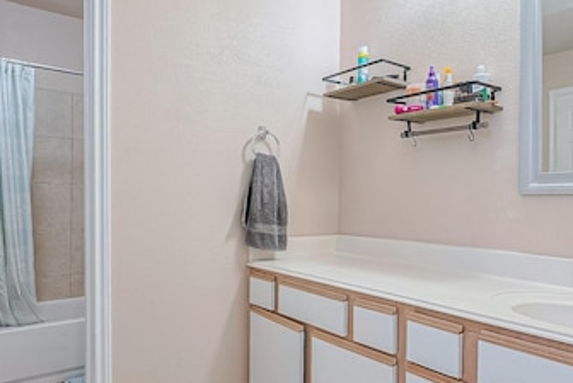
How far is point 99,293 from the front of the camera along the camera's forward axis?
185 centimetres

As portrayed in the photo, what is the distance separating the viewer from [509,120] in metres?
1.70

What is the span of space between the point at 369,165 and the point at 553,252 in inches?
40.0

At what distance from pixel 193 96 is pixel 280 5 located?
2.26 ft

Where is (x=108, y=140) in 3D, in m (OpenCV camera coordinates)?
(-0.68, -0.20, 1.86)

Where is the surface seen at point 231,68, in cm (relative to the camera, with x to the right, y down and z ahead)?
(-25, -57, 217)

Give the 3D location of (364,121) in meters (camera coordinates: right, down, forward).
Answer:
(0.42, -0.37, 2.39)

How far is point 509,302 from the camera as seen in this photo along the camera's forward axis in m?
1.37

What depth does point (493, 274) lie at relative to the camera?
1.73 m

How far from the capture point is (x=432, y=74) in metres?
1.92

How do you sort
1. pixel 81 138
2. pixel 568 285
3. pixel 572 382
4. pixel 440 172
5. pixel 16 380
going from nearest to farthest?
pixel 572 382 < pixel 568 285 < pixel 440 172 < pixel 16 380 < pixel 81 138

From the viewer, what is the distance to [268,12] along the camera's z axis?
2.28m

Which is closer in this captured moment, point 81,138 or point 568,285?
point 568,285

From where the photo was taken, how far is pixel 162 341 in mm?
2014

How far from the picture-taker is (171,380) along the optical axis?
2.03 m

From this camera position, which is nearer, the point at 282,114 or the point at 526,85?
the point at 526,85

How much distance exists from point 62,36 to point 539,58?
11.3 ft

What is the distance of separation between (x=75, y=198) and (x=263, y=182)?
6.62 feet

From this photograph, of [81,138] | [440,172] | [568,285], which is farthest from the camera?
[81,138]

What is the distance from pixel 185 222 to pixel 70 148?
198 centimetres

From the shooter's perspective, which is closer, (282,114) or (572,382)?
(572,382)

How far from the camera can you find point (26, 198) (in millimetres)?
3156

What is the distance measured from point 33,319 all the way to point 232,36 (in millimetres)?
2184
